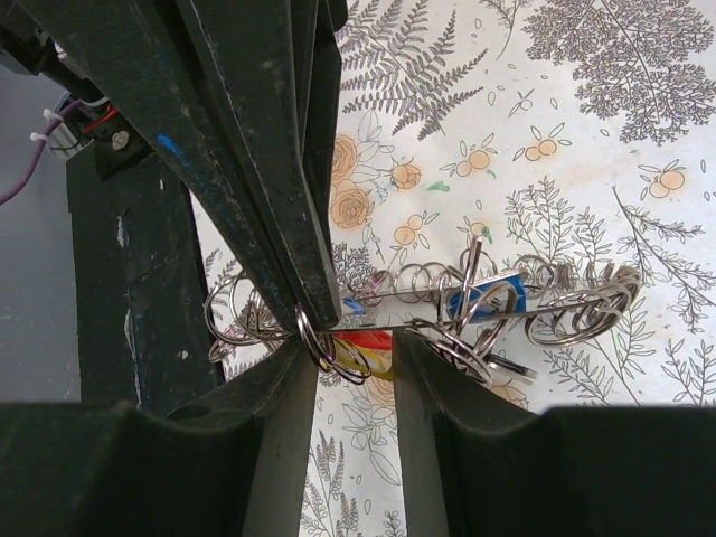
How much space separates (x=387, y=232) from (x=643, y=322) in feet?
0.45

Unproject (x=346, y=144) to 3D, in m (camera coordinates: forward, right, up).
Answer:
(0.294, -0.008, 0.086)

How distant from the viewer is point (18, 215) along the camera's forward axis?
0.43 metres

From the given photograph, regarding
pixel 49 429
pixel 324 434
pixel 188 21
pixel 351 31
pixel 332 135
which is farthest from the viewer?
pixel 351 31

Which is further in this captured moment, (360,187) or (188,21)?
(360,187)

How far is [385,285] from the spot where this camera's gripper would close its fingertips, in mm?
106

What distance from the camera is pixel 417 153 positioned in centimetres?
27.1

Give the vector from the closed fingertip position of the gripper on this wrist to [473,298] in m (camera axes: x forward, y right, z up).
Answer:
(0.077, 0.061, 0.006)

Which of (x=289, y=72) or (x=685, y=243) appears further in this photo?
(x=685, y=243)

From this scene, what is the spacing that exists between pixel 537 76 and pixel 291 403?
0.804 feet

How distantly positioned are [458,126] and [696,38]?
0.412 ft

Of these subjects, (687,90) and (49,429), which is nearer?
(49,429)

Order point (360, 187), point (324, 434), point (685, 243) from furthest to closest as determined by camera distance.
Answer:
point (360, 187) > point (324, 434) > point (685, 243)

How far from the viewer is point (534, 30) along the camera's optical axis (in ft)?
0.86

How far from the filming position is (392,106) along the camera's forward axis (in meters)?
0.29

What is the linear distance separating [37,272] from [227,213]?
0.40 meters

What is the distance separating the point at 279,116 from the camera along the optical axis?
0.08 meters

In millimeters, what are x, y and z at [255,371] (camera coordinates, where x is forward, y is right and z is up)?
(97, -23, -22)

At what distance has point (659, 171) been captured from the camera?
0.21 metres

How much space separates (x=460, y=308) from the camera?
8.90 inches

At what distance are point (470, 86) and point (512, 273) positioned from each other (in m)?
0.12

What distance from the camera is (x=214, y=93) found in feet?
0.24

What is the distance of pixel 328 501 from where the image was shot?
230 millimetres

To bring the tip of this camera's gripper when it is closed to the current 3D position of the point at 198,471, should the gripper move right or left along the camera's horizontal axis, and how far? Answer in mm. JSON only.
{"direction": "left", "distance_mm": 17}

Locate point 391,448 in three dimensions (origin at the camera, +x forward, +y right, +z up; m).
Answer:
(0.225, 0.017, -0.090)

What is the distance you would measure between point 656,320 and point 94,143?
0.46 metres

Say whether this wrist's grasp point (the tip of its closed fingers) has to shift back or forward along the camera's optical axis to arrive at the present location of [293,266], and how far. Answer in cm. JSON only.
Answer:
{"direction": "back", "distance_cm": 5.5}
